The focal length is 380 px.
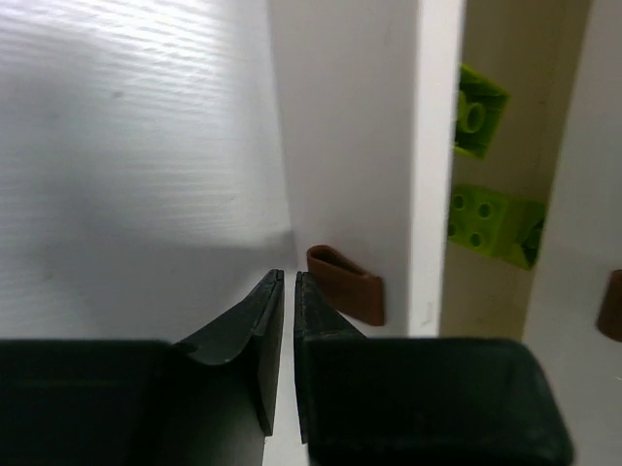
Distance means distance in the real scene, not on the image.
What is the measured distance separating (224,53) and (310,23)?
0.035 m

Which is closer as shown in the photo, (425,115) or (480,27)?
(425,115)

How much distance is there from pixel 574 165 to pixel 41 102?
0.171 m

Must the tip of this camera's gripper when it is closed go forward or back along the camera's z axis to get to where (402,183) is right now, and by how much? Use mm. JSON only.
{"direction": "back", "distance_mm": 44}

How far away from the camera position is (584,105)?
0.385 feet

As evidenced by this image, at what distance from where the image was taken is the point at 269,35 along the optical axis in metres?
0.142

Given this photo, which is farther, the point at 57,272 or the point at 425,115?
the point at 57,272

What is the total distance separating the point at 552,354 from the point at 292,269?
0.381ft

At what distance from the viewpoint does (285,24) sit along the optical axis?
0.132m

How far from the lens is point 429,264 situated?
0.382 ft

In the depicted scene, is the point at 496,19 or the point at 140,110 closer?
the point at 140,110

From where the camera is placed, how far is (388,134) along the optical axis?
0.105 m

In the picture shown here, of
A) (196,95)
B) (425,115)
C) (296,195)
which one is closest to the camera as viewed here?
(425,115)

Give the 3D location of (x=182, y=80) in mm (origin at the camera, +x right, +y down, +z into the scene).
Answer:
(-43, -55, 133)

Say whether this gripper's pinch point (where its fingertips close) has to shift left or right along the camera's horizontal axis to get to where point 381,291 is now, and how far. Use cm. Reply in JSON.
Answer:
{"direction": "right", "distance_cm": 3.1}

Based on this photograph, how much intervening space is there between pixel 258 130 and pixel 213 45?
1.36 inches

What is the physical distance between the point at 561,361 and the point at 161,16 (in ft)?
0.640

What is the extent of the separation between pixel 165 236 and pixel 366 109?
0.090m

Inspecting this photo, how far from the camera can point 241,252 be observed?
0.555 feet

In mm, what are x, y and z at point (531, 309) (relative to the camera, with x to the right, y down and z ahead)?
(93, 30, 155)

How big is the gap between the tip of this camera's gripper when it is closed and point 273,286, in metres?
0.024

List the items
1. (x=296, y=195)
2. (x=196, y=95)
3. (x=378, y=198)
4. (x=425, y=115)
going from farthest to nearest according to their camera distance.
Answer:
(x=296, y=195) > (x=196, y=95) > (x=378, y=198) > (x=425, y=115)

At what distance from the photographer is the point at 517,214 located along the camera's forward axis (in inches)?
7.65

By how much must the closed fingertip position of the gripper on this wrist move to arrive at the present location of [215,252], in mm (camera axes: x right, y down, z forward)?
(-32, -10, 13)

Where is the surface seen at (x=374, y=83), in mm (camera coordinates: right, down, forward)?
(19, -42, 103)

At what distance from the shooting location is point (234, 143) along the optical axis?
150 millimetres

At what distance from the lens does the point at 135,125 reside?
0.131 metres
